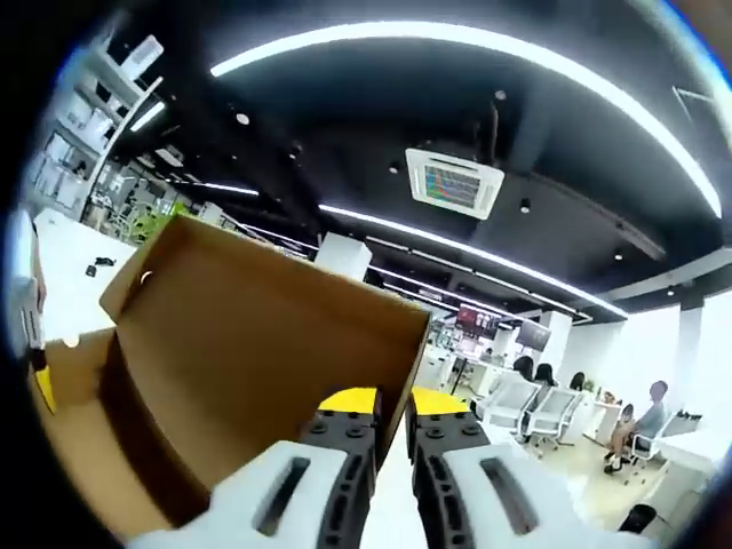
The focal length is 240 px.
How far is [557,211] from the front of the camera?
2.052 m

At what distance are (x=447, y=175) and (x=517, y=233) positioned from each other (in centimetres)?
134.0

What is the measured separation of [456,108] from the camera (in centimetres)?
153.6

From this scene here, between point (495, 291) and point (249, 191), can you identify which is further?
point (495, 291)

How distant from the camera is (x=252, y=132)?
2.553 metres

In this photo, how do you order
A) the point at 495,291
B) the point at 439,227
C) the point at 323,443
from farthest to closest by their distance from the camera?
the point at 495,291 > the point at 439,227 > the point at 323,443

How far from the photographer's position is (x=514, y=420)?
1.735 metres

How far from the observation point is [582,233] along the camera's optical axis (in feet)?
6.899

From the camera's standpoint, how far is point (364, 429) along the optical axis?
2.86 inches

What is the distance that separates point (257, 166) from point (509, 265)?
4.533 metres

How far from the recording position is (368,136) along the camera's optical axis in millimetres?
2224

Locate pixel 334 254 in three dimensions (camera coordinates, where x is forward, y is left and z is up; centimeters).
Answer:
(533.3, 110.8, 54.9)

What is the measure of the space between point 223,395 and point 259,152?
3.928 meters

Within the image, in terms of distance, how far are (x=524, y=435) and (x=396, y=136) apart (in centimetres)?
329.2

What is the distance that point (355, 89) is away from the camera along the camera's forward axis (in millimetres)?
1667

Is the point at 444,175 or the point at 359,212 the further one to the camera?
the point at 359,212

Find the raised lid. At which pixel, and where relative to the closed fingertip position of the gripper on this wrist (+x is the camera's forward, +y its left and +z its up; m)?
(286,332), offset (0.017, 0.074, 0.021)

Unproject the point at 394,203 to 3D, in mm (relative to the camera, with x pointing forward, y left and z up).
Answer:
(3304, -142, 1075)
